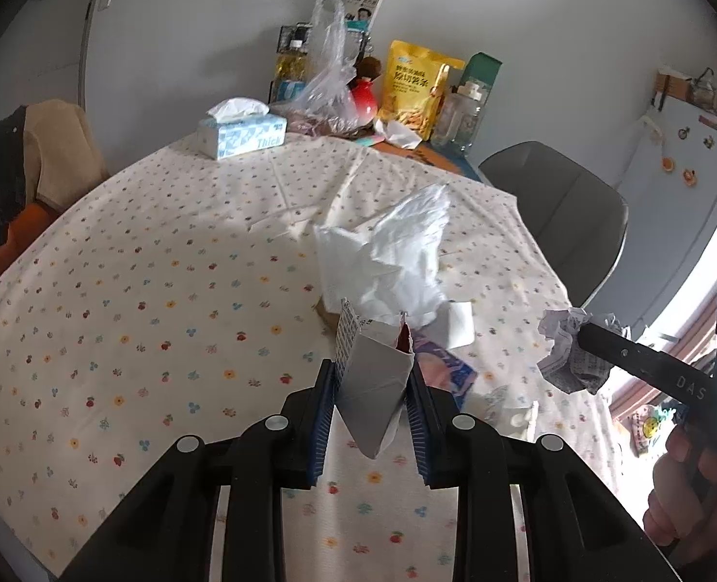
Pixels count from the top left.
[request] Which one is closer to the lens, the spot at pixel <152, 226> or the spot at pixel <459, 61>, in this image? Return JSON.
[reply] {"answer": "spot at pixel <152, 226>"}
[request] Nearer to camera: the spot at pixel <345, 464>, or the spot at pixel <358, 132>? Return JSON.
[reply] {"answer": "spot at pixel <345, 464>"}
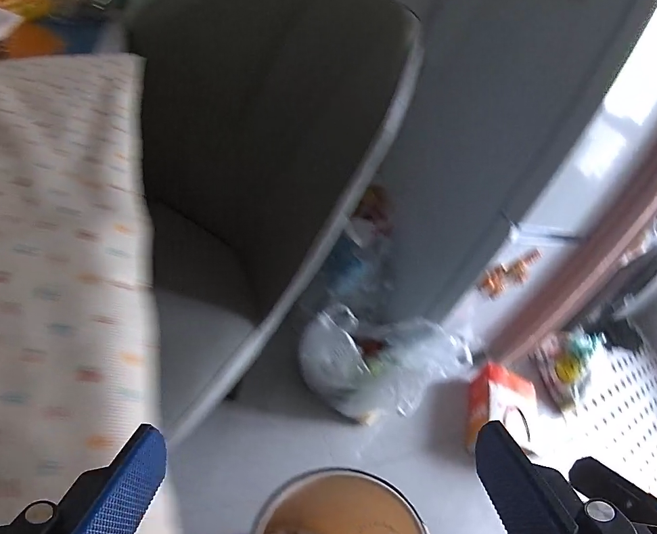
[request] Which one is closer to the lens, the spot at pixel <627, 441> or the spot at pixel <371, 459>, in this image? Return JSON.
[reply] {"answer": "spot at pixel <371, 459>"}
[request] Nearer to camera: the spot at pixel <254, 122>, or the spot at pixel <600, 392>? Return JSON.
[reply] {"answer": "spot at pixel <254, 122>"}
